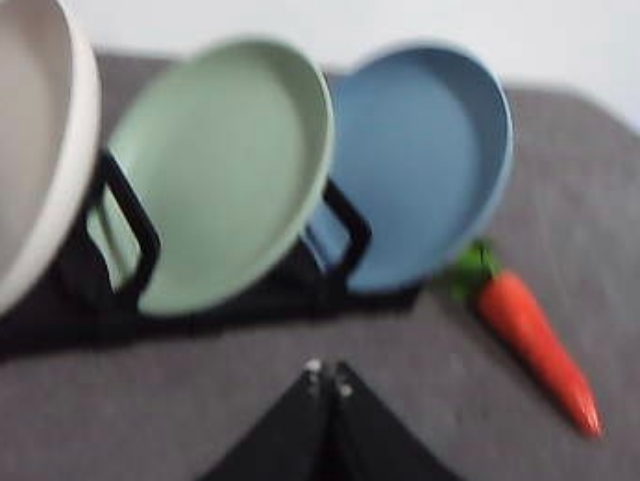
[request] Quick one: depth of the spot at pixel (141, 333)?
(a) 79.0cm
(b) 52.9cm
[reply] (b)
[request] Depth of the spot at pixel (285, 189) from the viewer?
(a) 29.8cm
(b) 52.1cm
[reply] (b)
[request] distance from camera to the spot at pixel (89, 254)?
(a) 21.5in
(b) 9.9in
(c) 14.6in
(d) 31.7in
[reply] (a)
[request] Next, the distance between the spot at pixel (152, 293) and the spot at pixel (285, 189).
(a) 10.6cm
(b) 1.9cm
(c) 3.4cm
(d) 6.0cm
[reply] (a)
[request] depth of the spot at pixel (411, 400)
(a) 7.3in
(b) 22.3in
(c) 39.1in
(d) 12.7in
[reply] (b)
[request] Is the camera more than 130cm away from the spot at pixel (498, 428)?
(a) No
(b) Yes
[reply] (a)
